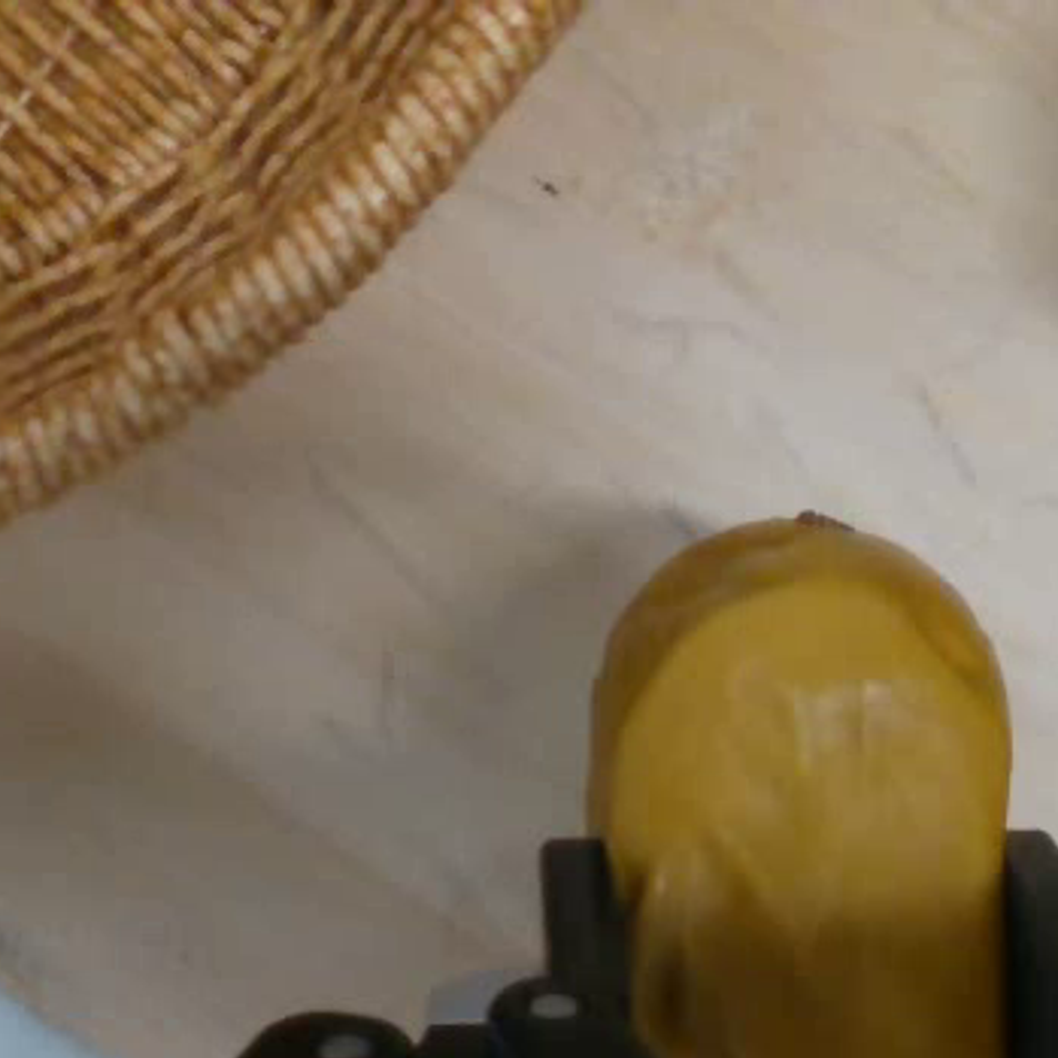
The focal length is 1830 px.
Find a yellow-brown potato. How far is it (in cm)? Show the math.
Position in the image: (801, 710)
Opposite edges: (613, 864), (1001, 868)
Apparent size = √((1001 − 613)² + (868 − 864)²) = 388 px
Physical size ≈ 3.9 cm
Distance from the camera = focal length × physical size / apparent size = 1830 × 3.9 / 388 = 18.4 cm
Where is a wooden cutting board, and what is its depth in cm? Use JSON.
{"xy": [210, 750], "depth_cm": 26.5}
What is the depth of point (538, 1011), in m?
0.149
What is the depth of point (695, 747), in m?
0.187
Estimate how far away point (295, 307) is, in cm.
18.9
